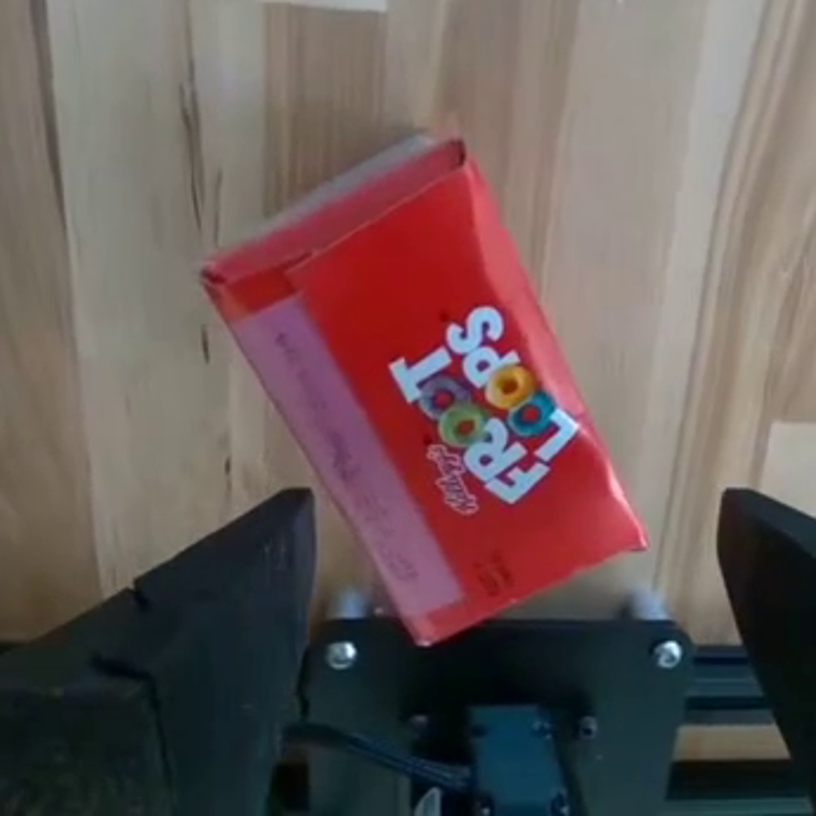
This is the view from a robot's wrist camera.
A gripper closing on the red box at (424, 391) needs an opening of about 4.0 cm.
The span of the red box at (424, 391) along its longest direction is 7.0 cm.
